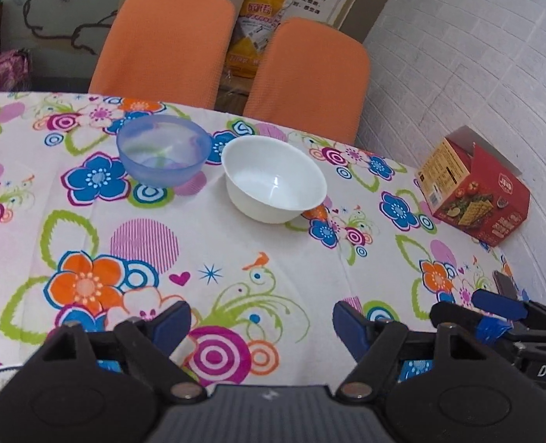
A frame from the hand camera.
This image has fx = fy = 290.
What's nearer the camera in this picture, the red cracker box at pixel (474, 195) or the spot at pixel (208, 199)?
The spot at pixel (208, 199)
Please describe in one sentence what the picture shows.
A black gripper faces a table with a colourful floral covering, on which stand a translucent blue bowl, a white bowl and an open red box, with two orange chair backs behind.
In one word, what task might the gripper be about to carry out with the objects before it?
Grasping
the depth at the spot at pixel (503, 284)?
Approx. 0.416 metres
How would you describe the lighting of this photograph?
Bright and fairly even
